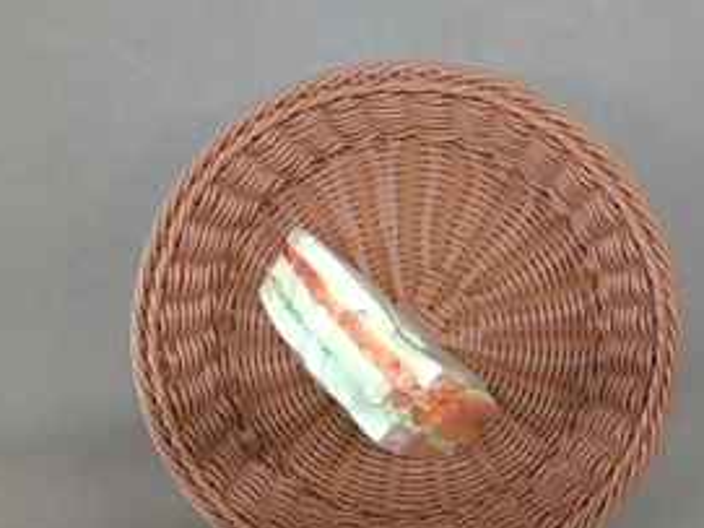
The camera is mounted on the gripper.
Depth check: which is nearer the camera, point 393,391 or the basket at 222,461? Of point 393,391 and the basket at 222,461, the shallower in depth is point 393,391.
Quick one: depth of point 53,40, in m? Seen from the camera, point 53,40 lies at a depth of 0.592 meters.
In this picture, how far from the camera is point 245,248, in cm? The camera sees point 245,248 at a depth of 58.0 centimeters.
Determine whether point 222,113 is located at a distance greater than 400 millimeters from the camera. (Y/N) Y.
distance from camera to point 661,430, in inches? Relative to the camera, point 661,430 sits at a depth of 20.8 inches.
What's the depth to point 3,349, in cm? From where the picture was taken, point 3,349 is about 60.5 centimeters away.
